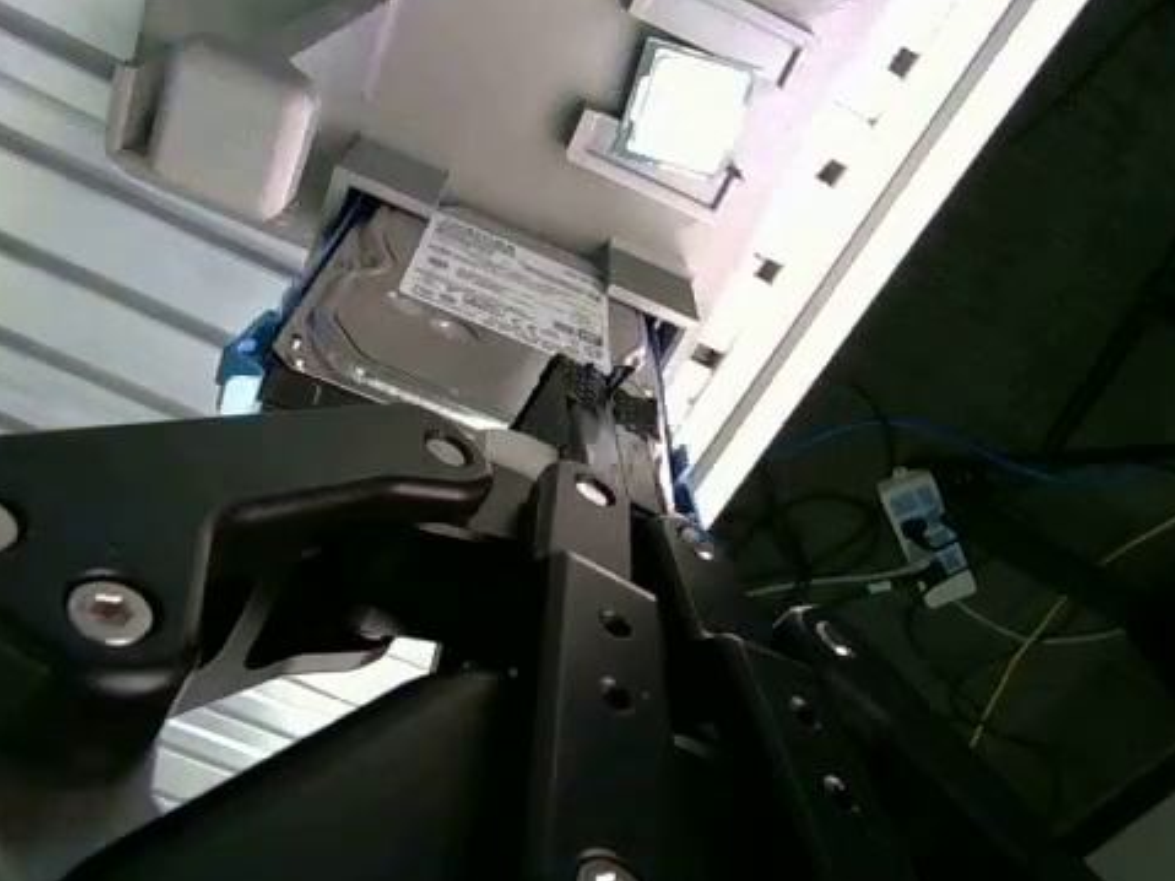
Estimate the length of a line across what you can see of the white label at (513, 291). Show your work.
True span ~ 6.0 cm
Edge pixels: (417, 251), (607, 331)
Span in the image = sqrt((607 - 417)**2 + (331 - 251)**2) = 206 px
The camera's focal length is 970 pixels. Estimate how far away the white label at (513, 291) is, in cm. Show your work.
Depth = focal length * true span / span in the image = 970 * 6.0 / 206 = 28.3 cm
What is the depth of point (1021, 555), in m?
1.31
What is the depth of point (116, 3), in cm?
31.5
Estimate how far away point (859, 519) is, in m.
1.35
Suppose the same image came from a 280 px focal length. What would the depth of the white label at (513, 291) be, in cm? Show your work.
Depth = focal length * true span / span in the image = 280 * 6.0 / 206 = 8.2 cm
